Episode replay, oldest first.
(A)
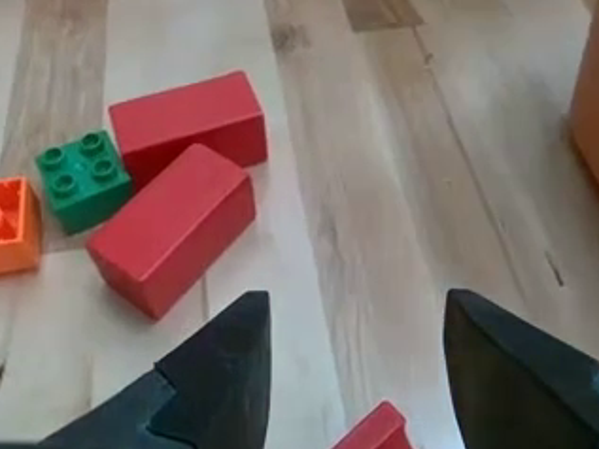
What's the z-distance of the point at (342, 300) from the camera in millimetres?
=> The depth is 236 millimetres.
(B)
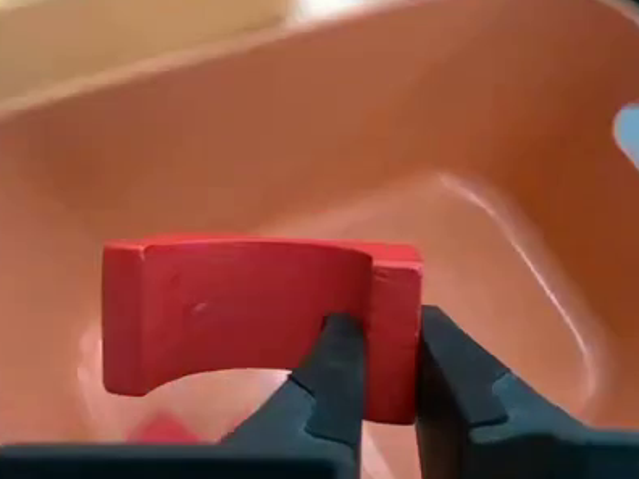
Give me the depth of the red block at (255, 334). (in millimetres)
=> It's 106 millimetres away.
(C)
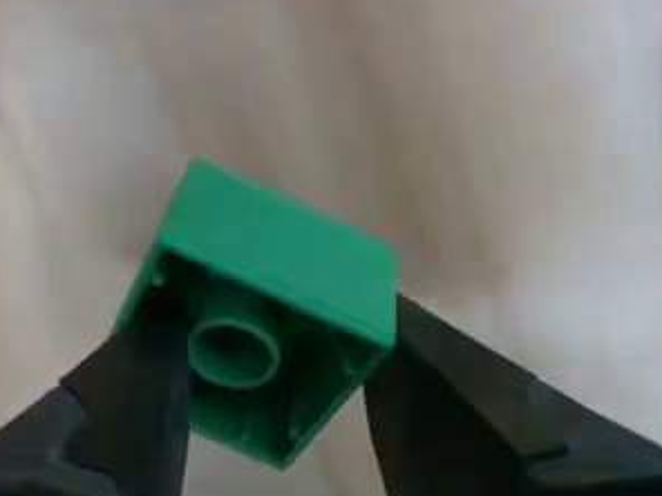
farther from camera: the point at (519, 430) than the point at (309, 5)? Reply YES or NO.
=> NO
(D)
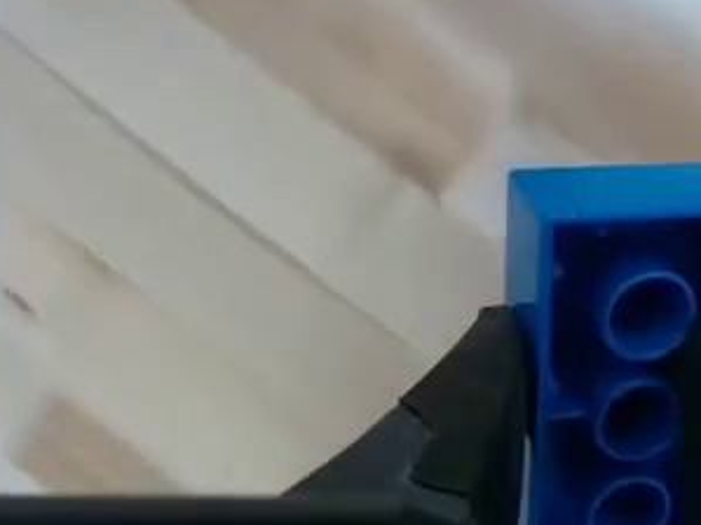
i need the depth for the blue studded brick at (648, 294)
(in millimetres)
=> The camera is 93 millimetres from the blue studded brick at (648, 294).
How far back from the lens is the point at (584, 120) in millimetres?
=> About 206 millimetres from the camera.
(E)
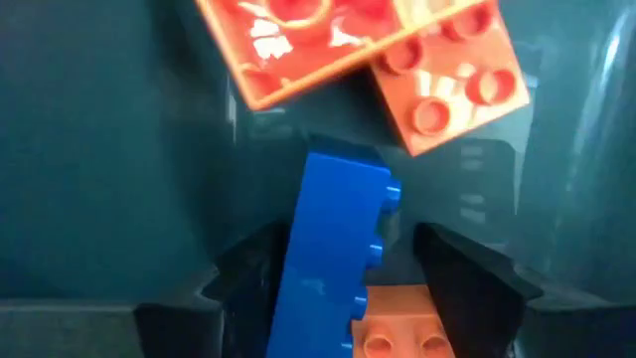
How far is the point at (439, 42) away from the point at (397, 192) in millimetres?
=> Straight line: 36 millimetres.
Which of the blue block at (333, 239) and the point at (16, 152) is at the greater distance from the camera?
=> That would be the point at (16, 152).
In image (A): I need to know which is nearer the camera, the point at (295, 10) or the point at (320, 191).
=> The point at (320, 191) is the nearer one.
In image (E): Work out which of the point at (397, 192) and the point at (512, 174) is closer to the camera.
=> The nearer one is the point at (397, 192).
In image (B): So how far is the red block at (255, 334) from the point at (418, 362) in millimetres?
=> 35 millimetres or so.
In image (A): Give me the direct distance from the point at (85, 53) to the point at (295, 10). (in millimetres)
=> Best guess: 115 millimetres.
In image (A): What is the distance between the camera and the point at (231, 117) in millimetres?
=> That's 252 millimetres.
